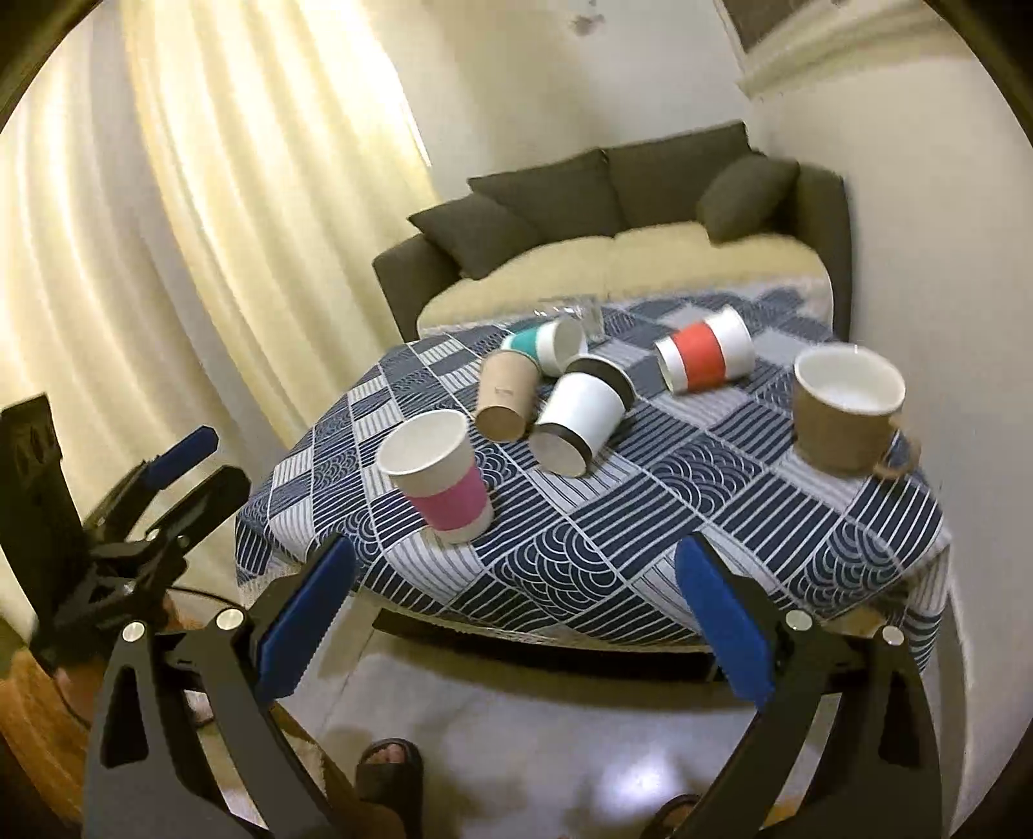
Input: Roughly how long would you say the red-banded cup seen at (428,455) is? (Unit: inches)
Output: about 4.1 inches
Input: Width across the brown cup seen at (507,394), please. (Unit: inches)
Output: about 2.4 inches
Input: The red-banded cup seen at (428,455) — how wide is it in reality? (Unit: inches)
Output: about 2.3 inches
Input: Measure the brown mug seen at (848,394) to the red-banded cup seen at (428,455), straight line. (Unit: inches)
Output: about 12.7 inches
